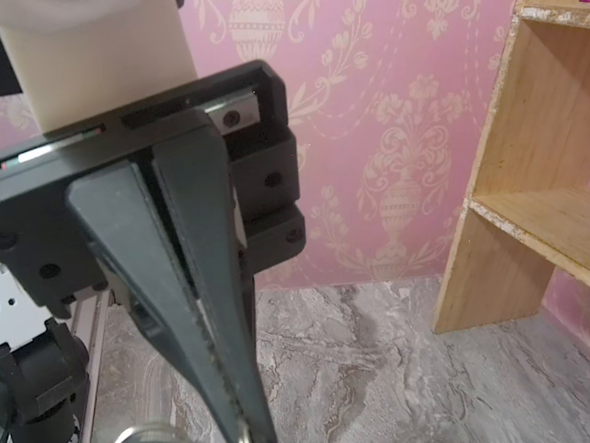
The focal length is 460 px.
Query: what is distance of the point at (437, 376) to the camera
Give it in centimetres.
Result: Roughly 64 centimetres.
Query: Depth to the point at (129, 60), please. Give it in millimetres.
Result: Maybe 131 millimetres.
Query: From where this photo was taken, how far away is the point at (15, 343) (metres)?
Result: It's 0.40 metres away.
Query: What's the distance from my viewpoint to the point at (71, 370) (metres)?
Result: About 0.43 metres.
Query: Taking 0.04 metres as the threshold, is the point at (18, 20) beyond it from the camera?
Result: Yes
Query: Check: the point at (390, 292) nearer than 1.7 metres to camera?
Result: Yes
